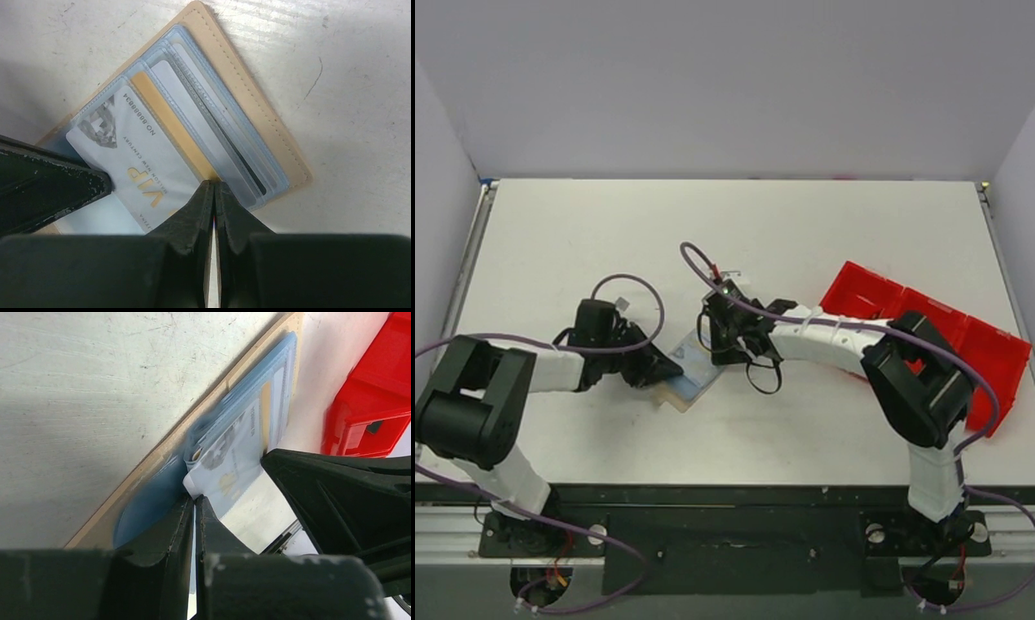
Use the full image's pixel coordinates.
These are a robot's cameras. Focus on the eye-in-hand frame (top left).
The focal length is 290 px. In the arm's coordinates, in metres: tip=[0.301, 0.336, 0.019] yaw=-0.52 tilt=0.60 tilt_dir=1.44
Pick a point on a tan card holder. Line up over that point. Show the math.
Tan card holder: at (261, 132)
Going straight down, the gripper lands at: (220, 176)
Offset right in the image ≈ 0.022 m
Offset up in the image ≈ 0.028 m
Image right, in the arm's axes = (cos(yaw), sin(yaw)) = (cos(-0.52), sin(-0.52)) = (0.868, -0.497)
Image up, in the arm's axes = (-sin(yaw), cos(yaw)) = (0.497, 0.868)
Move = offset right × image right + offset up × image up = 0.022 × (0.868, -0.497) + 0.028 × (0.497, 0.868) = (0.033, 0.013) m
Goal = tip + move = (0.301, 0.336) + (0.033, 0.013) = (0.334, 0.349) m
Distance to move = √(0.033² + 0.013²) = 0.035 m
Lined up before the move (within 0.02 m)? 0.035 ≥ 0.02, so no
